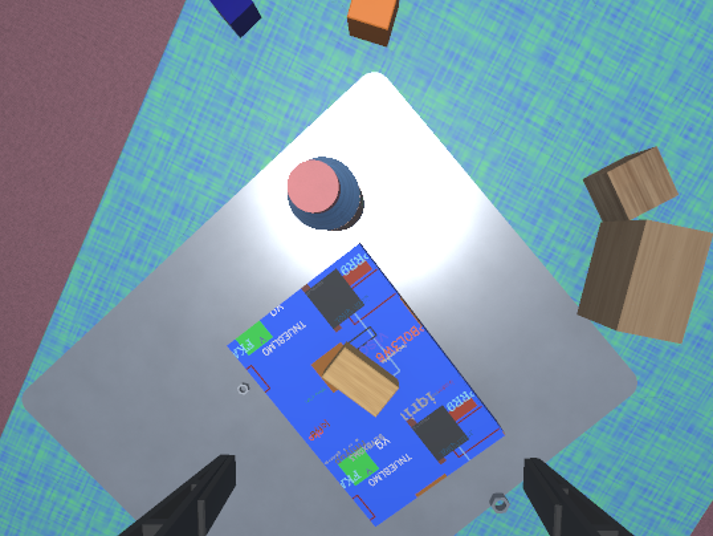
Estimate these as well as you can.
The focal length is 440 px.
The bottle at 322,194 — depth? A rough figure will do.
I'd say 10 inches.
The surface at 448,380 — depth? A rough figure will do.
I'd say 15 inches.
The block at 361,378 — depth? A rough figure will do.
I'd say 14 inches.
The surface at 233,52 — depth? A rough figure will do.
I'd say 16 inches.
